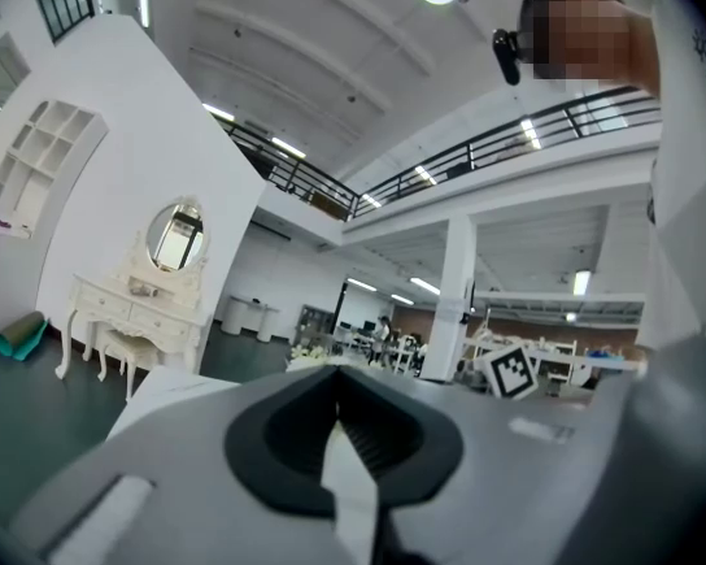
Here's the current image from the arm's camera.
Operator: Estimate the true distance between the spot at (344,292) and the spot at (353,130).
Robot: Roughly 4.79 m.
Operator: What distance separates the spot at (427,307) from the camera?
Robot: Roughly 5.36 m.
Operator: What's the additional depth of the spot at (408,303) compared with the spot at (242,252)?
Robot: Roughly 1.90 m.
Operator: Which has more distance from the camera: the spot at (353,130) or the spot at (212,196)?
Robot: The spot at (353,130).
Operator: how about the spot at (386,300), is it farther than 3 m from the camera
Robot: Yes.
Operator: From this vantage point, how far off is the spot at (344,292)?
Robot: Roughly 4.98 m.
